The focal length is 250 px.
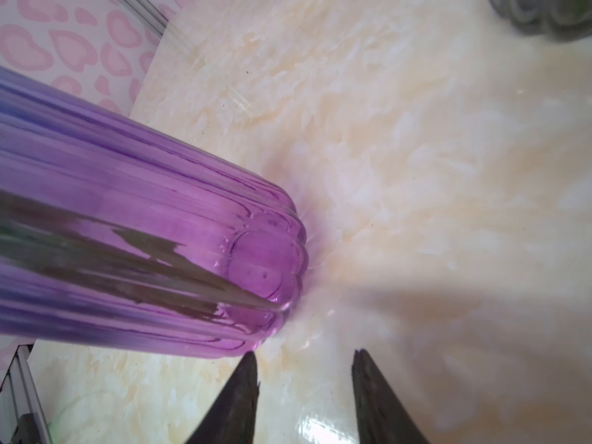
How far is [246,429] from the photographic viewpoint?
8.0 centimetres

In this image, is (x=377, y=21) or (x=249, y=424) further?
(x=377, y=21)

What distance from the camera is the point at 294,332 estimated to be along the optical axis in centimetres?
14.8

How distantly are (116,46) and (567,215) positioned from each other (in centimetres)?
81.5

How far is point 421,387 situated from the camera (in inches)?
4.06

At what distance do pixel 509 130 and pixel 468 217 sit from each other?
0.139 feet

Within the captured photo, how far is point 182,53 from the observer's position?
456 millimetres

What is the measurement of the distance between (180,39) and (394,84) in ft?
1.67

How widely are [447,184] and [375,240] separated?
0.143ft

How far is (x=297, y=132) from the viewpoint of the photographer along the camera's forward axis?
200mm

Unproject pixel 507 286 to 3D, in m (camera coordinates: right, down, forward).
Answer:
(0.084, 0.024, 0.097)

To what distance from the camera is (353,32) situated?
19.7 centimetres

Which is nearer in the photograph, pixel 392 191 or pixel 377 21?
pixel 392 191

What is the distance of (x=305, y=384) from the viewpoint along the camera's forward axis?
13.4 cm

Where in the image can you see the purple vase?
[104, 238]

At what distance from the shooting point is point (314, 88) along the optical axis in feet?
0.67

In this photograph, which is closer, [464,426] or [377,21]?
[464,426]

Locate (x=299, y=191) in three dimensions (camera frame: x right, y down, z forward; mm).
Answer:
(3, -21, 180)
